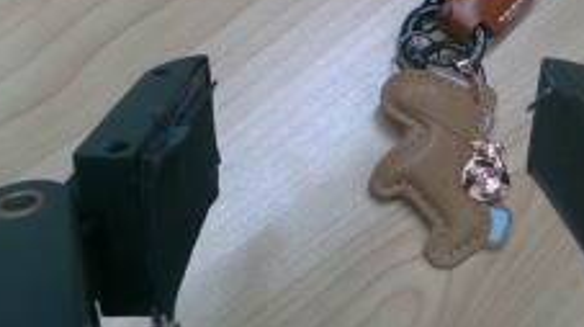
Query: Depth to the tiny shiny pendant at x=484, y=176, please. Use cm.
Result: 16.3 centimetres
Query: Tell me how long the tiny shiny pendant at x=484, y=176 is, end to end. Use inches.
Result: 0.7 inches
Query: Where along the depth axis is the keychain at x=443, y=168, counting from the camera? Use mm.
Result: 161 millimetres
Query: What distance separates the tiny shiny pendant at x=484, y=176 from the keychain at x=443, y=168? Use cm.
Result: 1.3 centimetres
